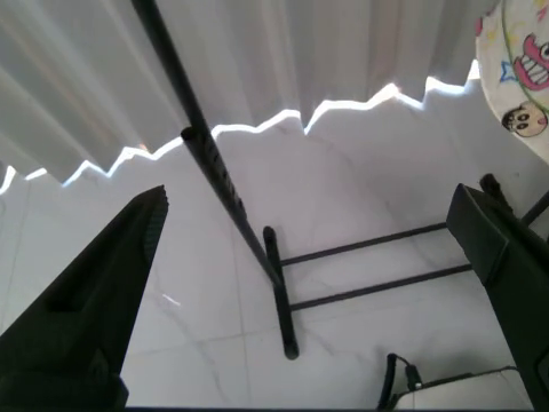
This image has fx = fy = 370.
Query: How much distance separates the camera from point x=436, y=167, in m?
Result: 1.245 meters.
Query: How much distance separates the camera from point x=269, y=23, in m?
Result: 1.045 meters.
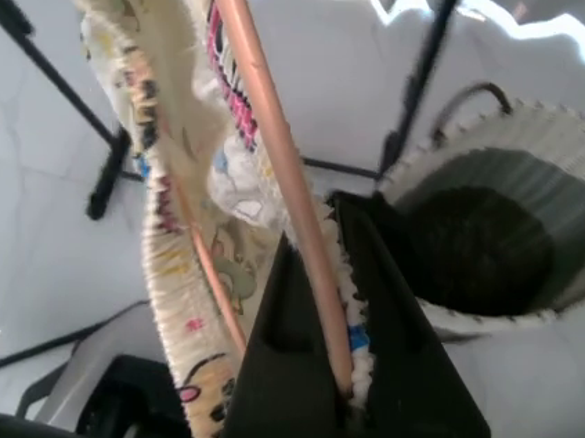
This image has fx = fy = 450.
Query: How much distance separates the camera from point x=480, y=286, in m?
Result: 1.098 meters.
Query: How much distance separates the camera from point x=365, y=20, in m?
Result: 1.334 meters.
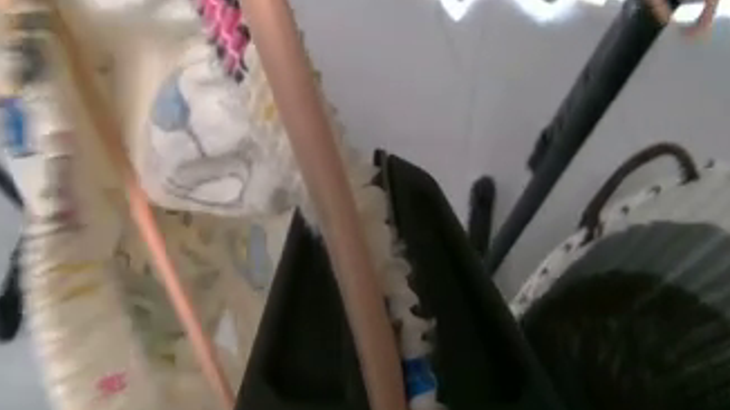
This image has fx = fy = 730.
Query: How much distance separates the camera from point x=625, y=32, in m?
Result: 0.544 meters.
Query: How much distance separates the camera from point x=661, y=59, in m?
Result: 1.380 meters.
